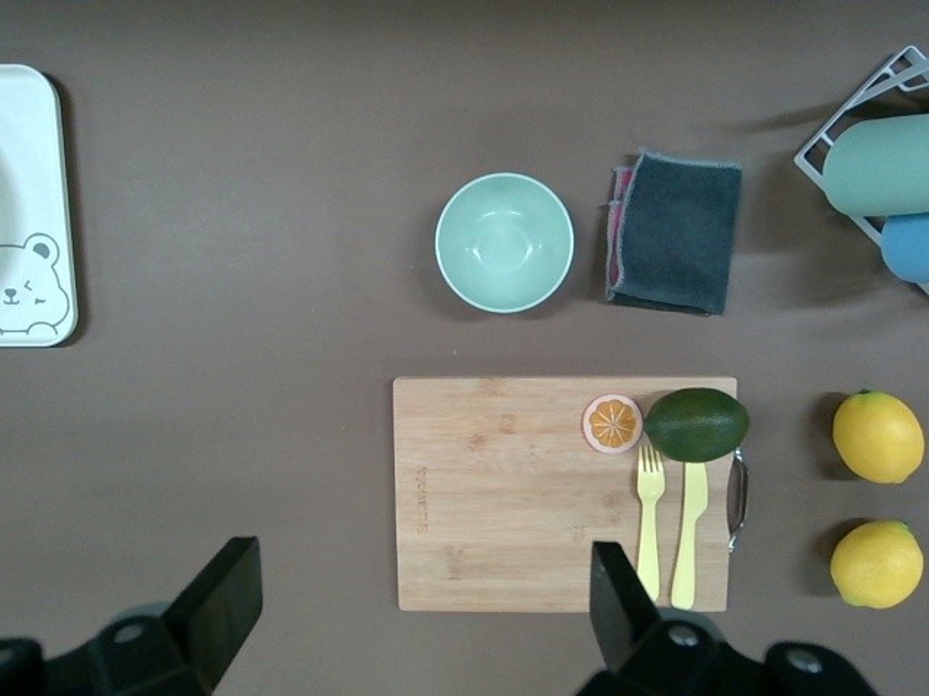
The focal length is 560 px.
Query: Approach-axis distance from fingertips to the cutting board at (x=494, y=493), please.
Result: around 37.3 centimetres
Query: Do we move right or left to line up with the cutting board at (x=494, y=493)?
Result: right
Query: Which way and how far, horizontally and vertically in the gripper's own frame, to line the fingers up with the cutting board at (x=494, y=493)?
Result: right: 4.0 centimetres / down: 12.5 centimetres
